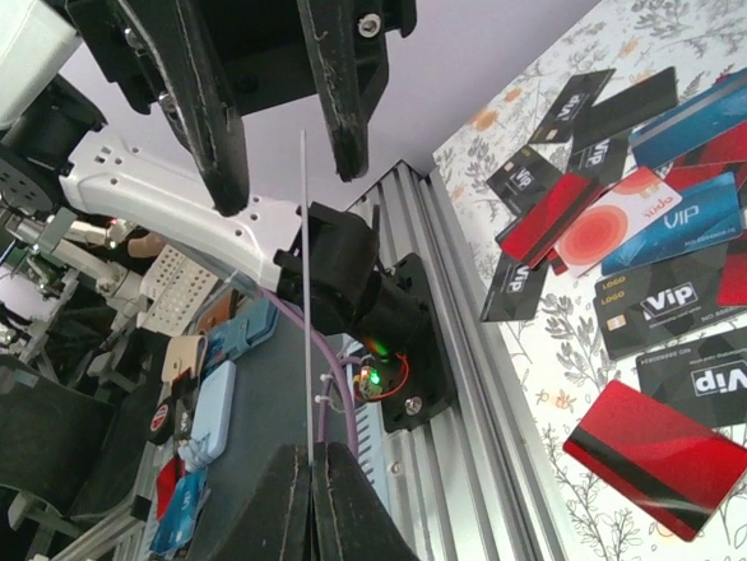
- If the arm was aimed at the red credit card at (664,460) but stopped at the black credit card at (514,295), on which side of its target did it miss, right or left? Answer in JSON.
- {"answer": "left"}
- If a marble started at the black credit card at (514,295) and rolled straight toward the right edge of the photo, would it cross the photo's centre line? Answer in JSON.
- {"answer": "no"}
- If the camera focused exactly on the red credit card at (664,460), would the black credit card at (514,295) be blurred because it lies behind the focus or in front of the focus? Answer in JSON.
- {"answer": "behind the focus"}
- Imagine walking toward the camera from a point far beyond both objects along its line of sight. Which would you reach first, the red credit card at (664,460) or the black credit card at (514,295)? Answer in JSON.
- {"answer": "the black credit card"}
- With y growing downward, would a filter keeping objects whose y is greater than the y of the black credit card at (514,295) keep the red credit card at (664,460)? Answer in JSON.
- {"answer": "yes"}
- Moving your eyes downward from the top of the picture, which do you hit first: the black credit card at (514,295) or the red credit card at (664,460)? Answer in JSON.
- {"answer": "the black credit card"}
